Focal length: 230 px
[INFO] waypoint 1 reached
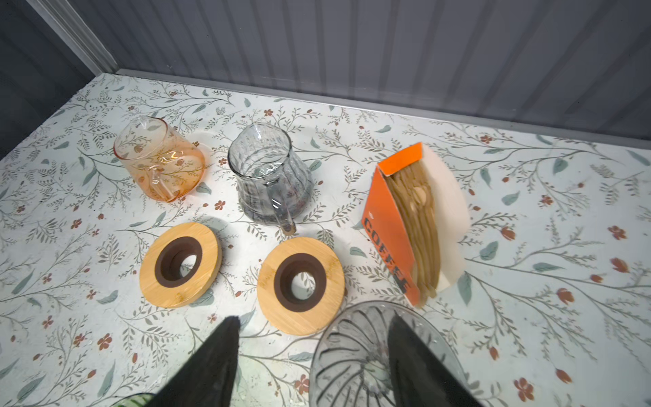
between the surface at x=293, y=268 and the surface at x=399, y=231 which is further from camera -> the surface at x=293, y=268
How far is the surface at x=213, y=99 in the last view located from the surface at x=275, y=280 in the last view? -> 15.4 inches
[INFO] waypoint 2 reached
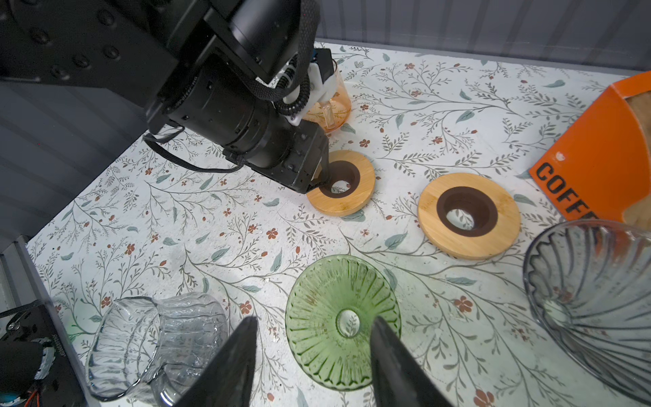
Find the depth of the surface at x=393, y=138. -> 14.4 inches
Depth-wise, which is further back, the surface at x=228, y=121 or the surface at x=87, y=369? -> the surface at x=87, y=369
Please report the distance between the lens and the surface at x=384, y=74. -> 17.6 inches
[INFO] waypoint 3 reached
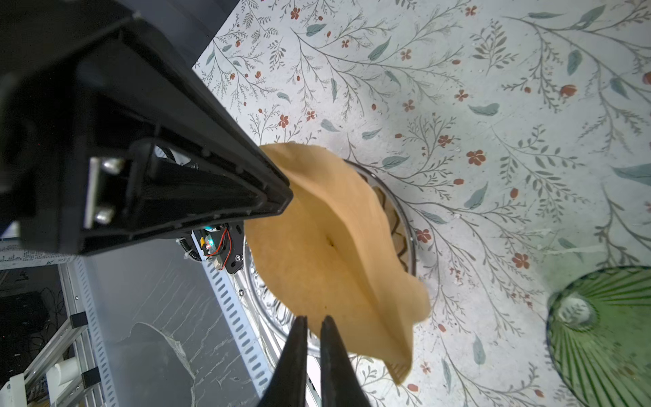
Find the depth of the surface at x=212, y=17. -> 17.5 inches
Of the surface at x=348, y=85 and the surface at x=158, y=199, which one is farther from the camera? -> the surface at x=348, y=85
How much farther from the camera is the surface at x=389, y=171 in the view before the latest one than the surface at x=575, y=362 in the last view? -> 7.0 inches
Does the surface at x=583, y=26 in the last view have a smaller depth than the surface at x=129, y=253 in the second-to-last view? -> yes
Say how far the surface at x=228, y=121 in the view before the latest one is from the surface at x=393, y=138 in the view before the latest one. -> 10.8 inches
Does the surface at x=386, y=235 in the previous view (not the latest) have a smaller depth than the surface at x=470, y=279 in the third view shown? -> no
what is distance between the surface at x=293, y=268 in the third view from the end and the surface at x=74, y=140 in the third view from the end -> 21.1 inches
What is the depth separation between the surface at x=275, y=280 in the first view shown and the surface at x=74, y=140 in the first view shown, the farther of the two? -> 8.1 inches
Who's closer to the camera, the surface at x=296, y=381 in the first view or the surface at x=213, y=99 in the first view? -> the surface at x=296, y=381 in the first view
